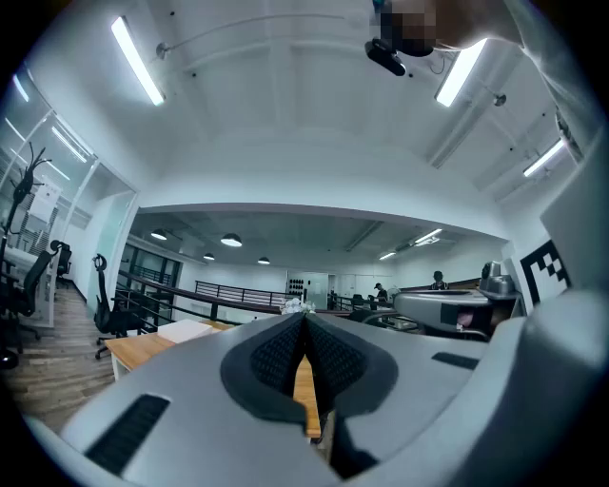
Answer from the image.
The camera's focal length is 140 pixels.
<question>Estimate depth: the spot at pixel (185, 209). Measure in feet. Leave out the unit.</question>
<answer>5.9</answer>
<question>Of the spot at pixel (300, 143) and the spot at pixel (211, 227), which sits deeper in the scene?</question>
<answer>spot at pixel (211, 227)</answer>
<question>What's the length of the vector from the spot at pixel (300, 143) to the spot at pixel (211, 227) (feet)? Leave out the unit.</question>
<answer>16.7</answer>
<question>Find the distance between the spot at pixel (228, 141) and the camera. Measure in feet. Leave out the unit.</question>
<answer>7.0</answer>
